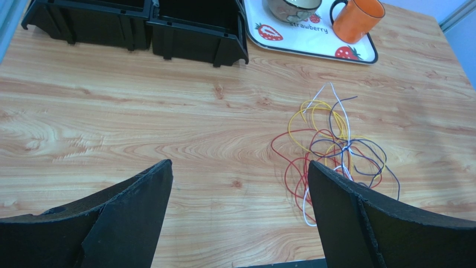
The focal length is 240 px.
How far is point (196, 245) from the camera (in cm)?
32.5
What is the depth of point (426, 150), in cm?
53.9
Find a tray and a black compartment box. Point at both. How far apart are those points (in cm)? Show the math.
Tray: at (308, 38), depth ≈ 57.2 cm
Black compartment box: at (95, 21), depth ≈ 35.3 cm
Offset in the image plane ≈ 38.1 cm
Depth offset = 57.2 − 35.3 = 21.9 cm
Distance = √(offset in the image plane² + depth offset²) = √(38.1² + 21.9²) = 43.9 cm
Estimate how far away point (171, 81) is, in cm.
41.9
